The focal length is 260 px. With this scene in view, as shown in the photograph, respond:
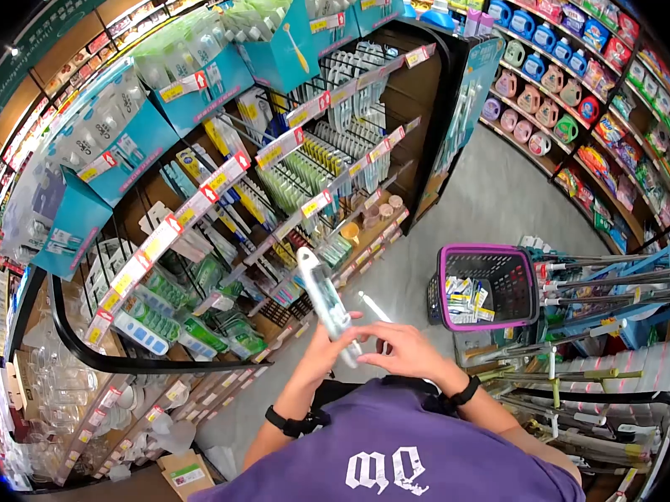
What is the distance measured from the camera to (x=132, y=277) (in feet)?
1.137

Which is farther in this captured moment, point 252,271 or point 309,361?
point 252,271

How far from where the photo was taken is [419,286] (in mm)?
1651

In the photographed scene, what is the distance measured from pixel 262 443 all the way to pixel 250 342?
0.720m

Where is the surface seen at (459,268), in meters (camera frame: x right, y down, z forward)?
(0.800, 0.106, 1.525)

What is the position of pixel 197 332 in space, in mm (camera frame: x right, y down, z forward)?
(-450, 260, 726)

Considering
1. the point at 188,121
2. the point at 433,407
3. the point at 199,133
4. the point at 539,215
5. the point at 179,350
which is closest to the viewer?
the point at 433,407

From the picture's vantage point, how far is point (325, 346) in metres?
0.396

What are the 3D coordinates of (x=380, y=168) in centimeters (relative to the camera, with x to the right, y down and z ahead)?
(17.1, -31.6, 94.0)

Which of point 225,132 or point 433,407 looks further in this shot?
point 225,132

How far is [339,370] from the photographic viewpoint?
59.39 inches

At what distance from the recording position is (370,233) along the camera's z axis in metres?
1.366

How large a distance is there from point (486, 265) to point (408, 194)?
69.4cm

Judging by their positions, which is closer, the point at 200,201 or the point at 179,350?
the point at 200,201

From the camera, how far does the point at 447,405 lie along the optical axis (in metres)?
0.361

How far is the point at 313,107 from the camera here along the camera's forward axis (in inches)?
17.81

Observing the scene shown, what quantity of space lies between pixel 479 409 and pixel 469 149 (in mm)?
2441

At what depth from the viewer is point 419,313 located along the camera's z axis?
157.5 centimetres

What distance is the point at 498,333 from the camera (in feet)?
4.819

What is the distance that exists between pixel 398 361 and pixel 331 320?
0.132 metres

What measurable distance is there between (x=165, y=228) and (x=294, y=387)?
0.338 metres

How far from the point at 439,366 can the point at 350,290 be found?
1.218 m

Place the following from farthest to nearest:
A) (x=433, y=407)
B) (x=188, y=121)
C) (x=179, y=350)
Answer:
(x=179, y=350) → (x=188, y=121) → (x=433, y=407)
